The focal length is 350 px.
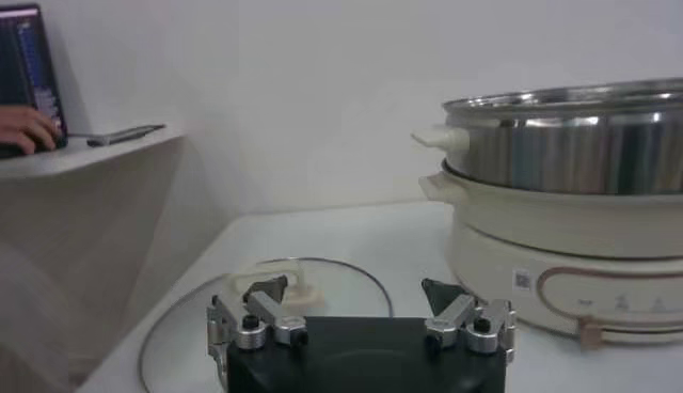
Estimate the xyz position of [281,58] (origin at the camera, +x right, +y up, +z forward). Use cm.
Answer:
(-12.3, 27.6, 69.4)

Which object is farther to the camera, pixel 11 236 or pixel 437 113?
pixel 11 236

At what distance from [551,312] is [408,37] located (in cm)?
54.4

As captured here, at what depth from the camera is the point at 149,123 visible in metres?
0.745

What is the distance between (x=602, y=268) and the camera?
0.294m

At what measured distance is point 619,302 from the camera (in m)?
0.297

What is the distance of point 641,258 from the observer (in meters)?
0.285

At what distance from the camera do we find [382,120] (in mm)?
720

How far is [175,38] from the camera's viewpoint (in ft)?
2.270

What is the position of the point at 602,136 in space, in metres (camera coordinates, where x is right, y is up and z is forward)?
(0.199, 0.047, 0.266)

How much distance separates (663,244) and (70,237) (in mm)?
1067

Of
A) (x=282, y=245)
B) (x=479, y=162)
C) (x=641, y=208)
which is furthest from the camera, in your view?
(x=282, y=245)

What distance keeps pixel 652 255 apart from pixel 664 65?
60.2 centimetres

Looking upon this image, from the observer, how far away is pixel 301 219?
0.710 m

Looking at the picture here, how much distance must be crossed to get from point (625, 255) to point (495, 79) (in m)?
0.494

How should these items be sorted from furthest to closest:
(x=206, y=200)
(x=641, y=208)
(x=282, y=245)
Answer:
(x=206, y=200) → (x=282, y=245) → (x=641, y=208)

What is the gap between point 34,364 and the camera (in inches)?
37.55

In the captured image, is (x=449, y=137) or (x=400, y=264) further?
(x=400, y=264)

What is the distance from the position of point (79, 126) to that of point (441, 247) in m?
0.785

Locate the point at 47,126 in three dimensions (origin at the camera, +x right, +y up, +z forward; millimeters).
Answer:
(-448, 108, 526)

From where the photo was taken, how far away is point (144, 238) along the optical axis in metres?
0.829

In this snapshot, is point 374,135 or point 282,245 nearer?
point 282,245

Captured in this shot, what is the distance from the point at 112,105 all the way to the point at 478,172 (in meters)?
0.752
